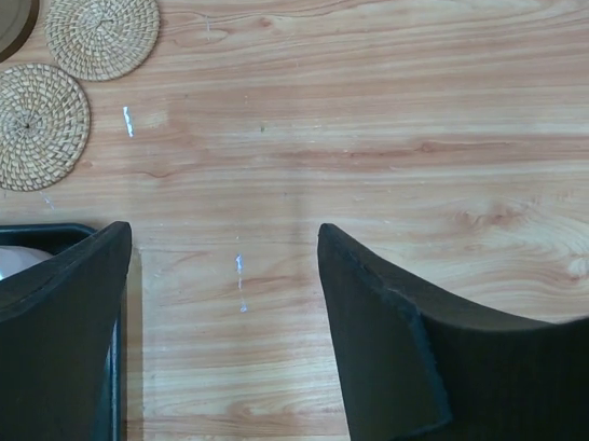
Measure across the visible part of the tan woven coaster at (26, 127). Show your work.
Real span ≈ 10.5 cm
Edge pixels: (6, 187), (47, 66)
Span in pixels = √((47 − 6)² + (187 − 66)²) = 128 px
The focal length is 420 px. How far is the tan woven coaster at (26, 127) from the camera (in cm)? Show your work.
Depth = focal length × real span ÷ span in pixels = 420 × 10.5 ÷ 128 = 34.5 cm
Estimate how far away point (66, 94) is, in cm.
34.1
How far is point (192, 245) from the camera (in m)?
0.316
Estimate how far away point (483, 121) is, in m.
0.312
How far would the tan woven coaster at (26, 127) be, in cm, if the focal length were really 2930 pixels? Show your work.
Depth = focal length × real span ÷ span in pixels = 2930 × 10.5 ÷ 128 = 240.4 cm
